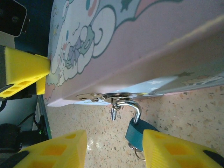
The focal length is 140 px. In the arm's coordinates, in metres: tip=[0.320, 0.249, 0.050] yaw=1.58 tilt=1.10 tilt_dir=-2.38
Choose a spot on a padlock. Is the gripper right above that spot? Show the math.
Padlock: at (137, 134)
Spot straight below the gripper: (134, 134)
Offset right in the image ≈ 0.002 m
Offset up in the image ≈ 0.000 m
Image right, in the arm's axes = (cos(yaw), sin(yaw)) = (cos(1.58), sin(1.58)) = (-0.009, 1.000)
Image up, in the arm's axes = (-sin(yaw), cos(yaw)) = (-1.000, -0.009)
Move = offset right × image right + offset up × image up = 0.002 × (-0.009, 1.000) + 0.000 × (-1.000, -0.009) = (0.000, 0.002) m
New position = tip + move = (0.320, 0.249) + (0.000, 0.002) = (0.320, 0.251) m
Length of the move = √(0.000² + 0.002²) = 0.002 m
Lined up (within 0.02 m)? 0.002 < 0.02, so yes
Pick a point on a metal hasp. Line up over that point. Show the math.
Metal hasp: at (105, 95)
Spot straight below the gripper: (134, 134)
Offset right in the image ≈ 0.010 m (as if seen from straight overhead; perspective puts the point's pixel left of the landing spot)
Offset up in the image ≈ 0.025 m
Image right, in the arm's axes = (cos(yaw), sin(yaw)) = (cos(1.58), sin(1.58)) = (-0.009, 1.000)
Image up, in the arm's axes = (-sin(yaw), cos(yaw)) = (-1.000, -0.009)
Move = offset right × image right + offset up × image up = 0.010 × (-0.009, 1.000) + 0.025 × (-1.000, -0.009) = (-0.025, 0.010) m
New position = tip + move = (0.320, 0.249) + (-0.025, 0.010) = (0.295, 0.259) m
Length of the move = √((-0.025)² + 0.010²) = 0.027 m
Lined up already (within 0.02 m)? 0.027 ≥ 0.02, so no
